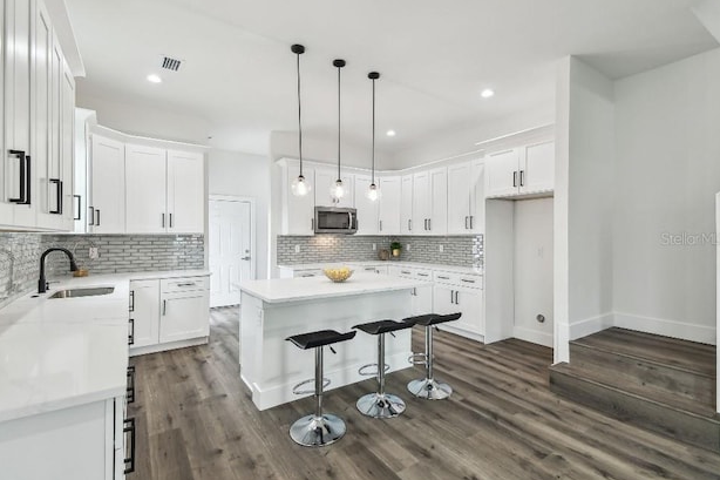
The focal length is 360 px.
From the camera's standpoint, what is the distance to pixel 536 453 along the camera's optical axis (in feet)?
7.63

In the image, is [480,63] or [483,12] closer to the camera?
[483,12]

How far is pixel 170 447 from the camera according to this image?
7.77 ft

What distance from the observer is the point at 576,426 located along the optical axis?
2.65 m

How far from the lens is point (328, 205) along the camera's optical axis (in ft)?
18.5

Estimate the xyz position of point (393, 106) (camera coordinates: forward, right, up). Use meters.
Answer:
(4.58, 0.42, 1.70)

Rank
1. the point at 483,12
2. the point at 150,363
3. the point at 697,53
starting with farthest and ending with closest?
1. the point at 150,363
2. the point at 697,53
3. the point at 483,12

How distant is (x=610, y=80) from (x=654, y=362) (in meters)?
2.77

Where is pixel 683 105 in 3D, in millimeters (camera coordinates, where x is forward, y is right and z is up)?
(3359, 2976, 1245)

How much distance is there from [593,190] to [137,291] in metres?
4.92

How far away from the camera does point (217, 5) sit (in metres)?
2.53

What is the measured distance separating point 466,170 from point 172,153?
151 inches

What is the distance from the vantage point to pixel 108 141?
395 cm

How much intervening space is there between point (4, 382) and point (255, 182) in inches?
242

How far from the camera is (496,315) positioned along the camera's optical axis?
4.74 metres

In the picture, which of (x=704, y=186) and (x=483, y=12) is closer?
(x=483, y=12)

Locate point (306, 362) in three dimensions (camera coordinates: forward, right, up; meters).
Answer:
(3.11, -0.46, -1.05)

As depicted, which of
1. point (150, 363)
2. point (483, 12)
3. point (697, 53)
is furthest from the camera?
point (150, 363)

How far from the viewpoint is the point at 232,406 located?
2925mm

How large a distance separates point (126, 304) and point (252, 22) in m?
2.24

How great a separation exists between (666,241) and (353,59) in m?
3.42

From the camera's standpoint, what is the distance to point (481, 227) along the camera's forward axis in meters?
4.72

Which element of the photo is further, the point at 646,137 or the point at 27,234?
the point at 646,137
